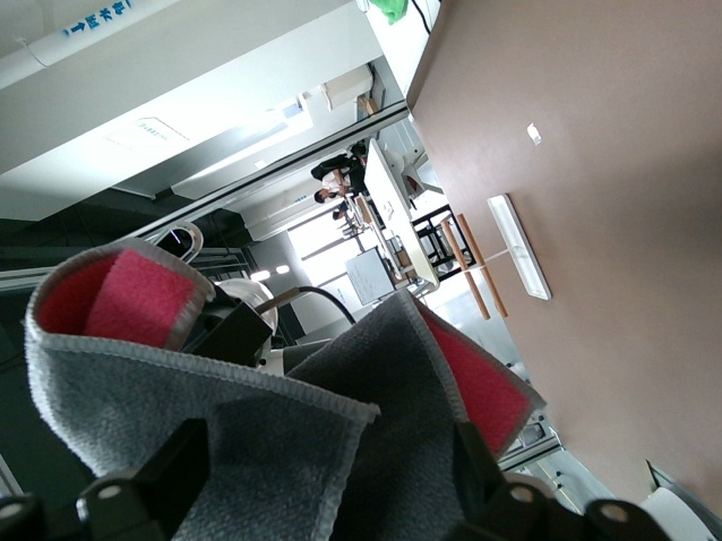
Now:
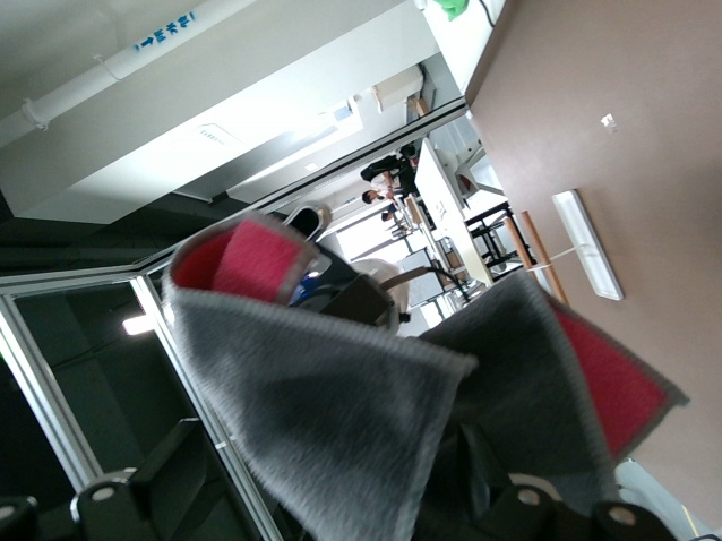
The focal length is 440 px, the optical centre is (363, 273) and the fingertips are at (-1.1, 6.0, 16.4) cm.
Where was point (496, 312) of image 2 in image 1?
[380, 336]
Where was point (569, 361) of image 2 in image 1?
[448, 380]
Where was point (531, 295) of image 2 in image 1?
[412, 318]
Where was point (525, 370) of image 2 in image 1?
[410, 393]
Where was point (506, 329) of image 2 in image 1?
[391, 353]
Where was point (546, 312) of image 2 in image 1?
[426, 334]
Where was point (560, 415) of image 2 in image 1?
[442, 437]
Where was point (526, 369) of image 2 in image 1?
[411, 392]
